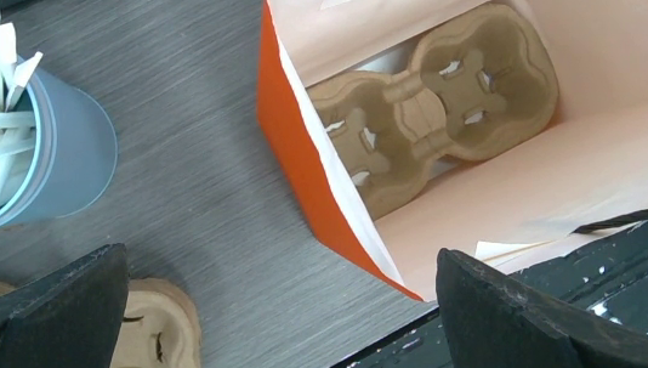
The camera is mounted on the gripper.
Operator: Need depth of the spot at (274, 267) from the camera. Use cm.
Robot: Its depth is about 42.5 centimeters.
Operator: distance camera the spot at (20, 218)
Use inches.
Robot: It's roughly 11.1 inches from the lens.
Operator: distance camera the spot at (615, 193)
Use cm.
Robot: Its depth is about 20.5 centimeters.
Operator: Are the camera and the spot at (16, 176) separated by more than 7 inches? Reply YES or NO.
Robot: YES
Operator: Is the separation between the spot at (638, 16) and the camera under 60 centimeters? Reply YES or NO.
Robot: YES
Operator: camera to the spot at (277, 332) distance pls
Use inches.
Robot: It's 16.7 inches away.
